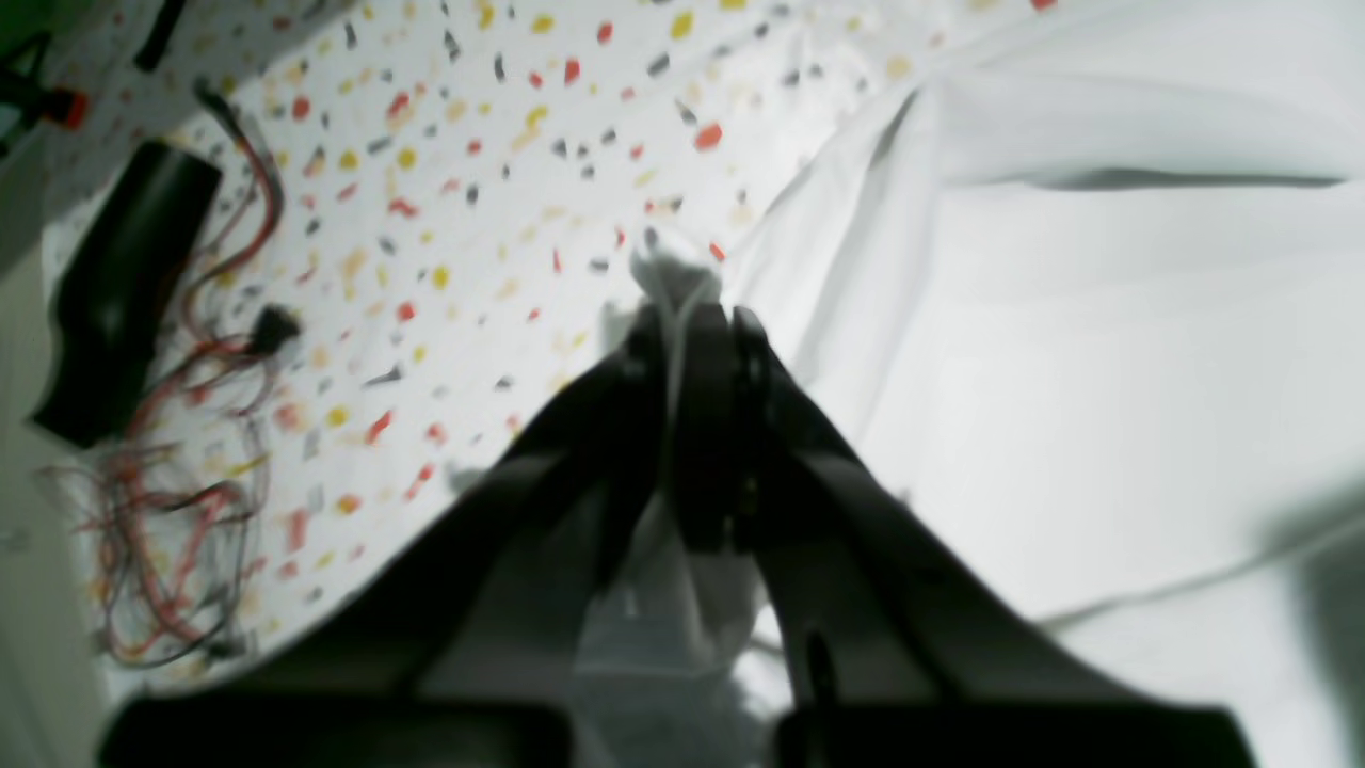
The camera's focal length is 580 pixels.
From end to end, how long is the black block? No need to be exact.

Approximately 18 centimeters.

